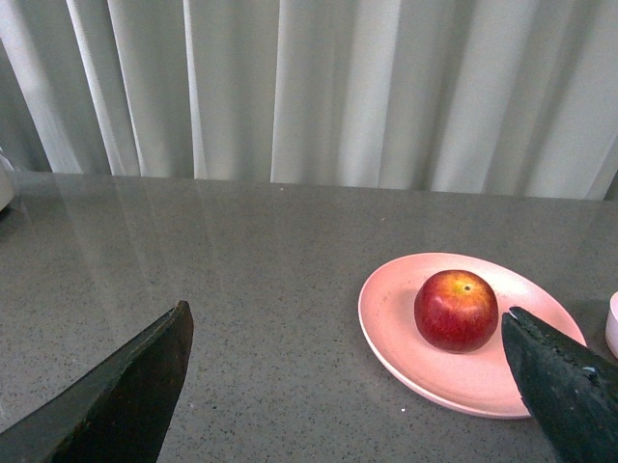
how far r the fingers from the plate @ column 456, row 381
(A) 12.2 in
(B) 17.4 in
(A)
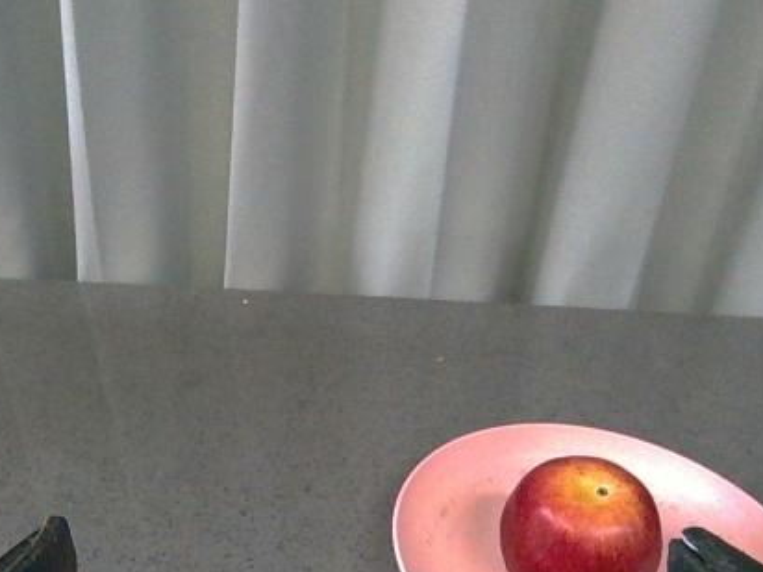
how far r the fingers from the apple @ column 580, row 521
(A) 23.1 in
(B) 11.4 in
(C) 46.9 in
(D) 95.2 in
(B)
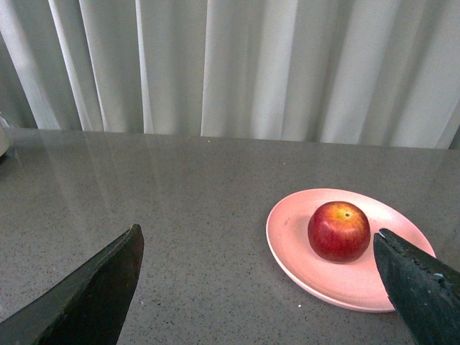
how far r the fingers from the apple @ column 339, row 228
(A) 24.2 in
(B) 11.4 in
(B)
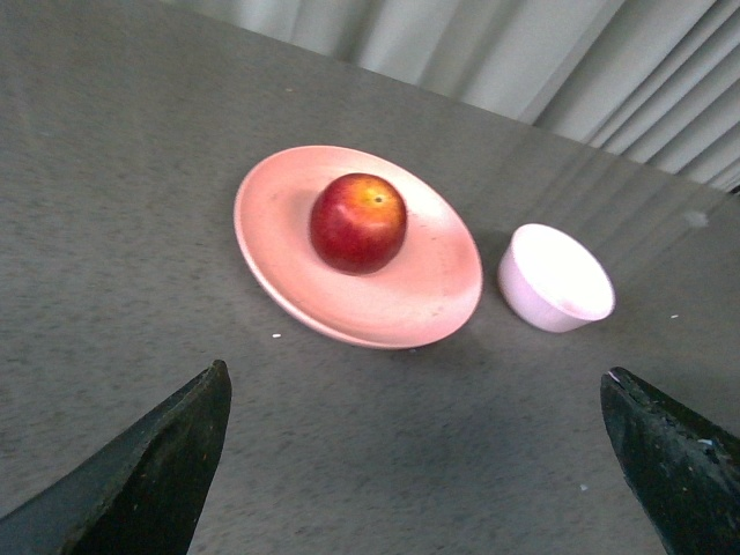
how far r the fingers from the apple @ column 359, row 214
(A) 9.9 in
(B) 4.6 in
(A)
